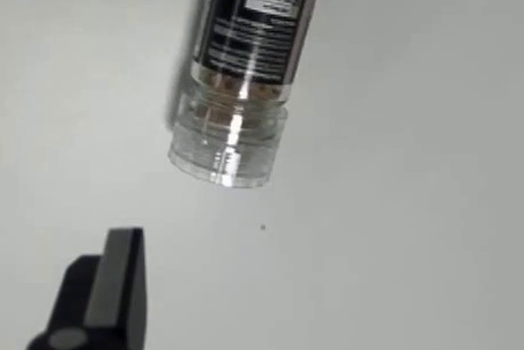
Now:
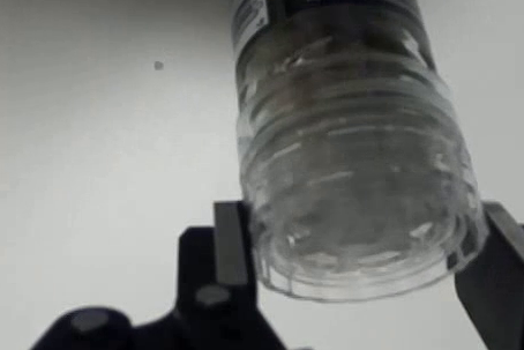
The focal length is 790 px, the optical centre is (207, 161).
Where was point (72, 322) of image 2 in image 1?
on the gripper
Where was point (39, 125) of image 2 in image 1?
[177, 252]
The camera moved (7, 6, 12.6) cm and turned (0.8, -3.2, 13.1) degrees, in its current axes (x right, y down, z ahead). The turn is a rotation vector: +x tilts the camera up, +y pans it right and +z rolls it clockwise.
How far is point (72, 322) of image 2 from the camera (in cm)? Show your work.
Same point in image 1: it moves with the camera, so can't triangulate
Depth ≈ 11.8 cm
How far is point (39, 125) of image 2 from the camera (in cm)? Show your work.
Same point in image 1: (177, 252)
Lens distortion: small
Corrected for the turn = (177, 252) rotated by (-0.8, 3.2, -13.1) degrees = (243, 263)
Disparity in x = 243 − 39 = 204 px
Pixels from centre = 243 − 207 = 36 px
Depth = (focal length × move right − pixels from centre × move ahead) ÷ disparity = (790 × 7 − 36 × 12.6) ÷ 204 = (5530 − 453.6) ÷ 204 = 5076.4 ÷ 204 = 24.9 cm
